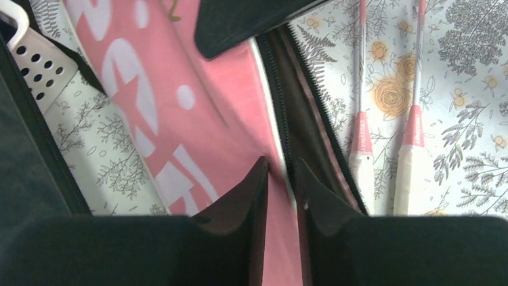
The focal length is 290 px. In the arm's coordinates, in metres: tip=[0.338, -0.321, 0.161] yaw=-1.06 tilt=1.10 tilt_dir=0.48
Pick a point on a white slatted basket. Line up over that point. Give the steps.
White slatted basket: pixel (39, 62)
Where the gripper would land: (282, 163)
Offset right in the picture ≈ -0.211 m
Offset up in the picture ≈ 0.096 m
Picture right, in the arm's axes = (cos(yaw), sin(yaw)) = (cos(-1.06), sin(-1.06)) = (0.489, -0.872)
Picture up, in the arm's axes = (-sin(yaw), cos(yaw)) = (0.872, 0.489)
Move = offset right × picture right + offset up × picture up = -0.211 × (0.489, -0.872) + 0.096 × (0.872, 0.489) = (-0.019, 0.231) m
Target = tip + move = (0.338, -0.321) + (-0.019, 0.231) = (0.319, -0.090) m
Distance to move = √((-0.019)² + 0.231²) = 0.232 m
Lined up before the move (within 0.02 m)? 0.232 ≥ 0.02, so no
